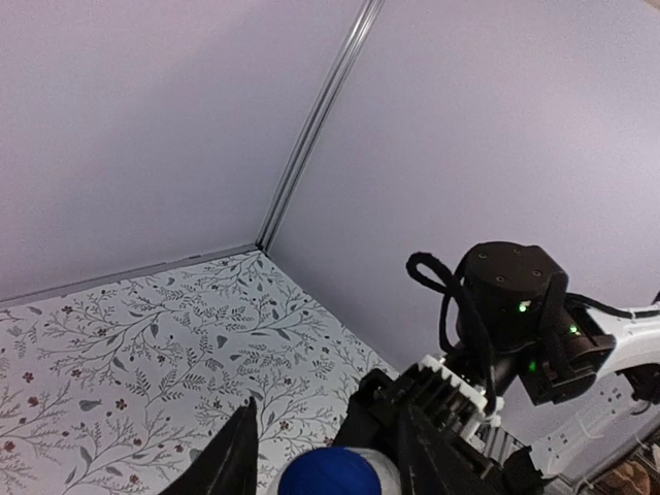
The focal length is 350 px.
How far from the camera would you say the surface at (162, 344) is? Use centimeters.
50.8 cm

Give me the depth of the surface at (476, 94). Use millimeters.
595 mm

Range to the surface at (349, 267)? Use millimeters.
811 mm

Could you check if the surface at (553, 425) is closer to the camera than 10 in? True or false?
false

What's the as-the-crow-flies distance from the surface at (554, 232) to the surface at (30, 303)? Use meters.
0.914 m

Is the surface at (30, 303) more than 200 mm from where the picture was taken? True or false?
true

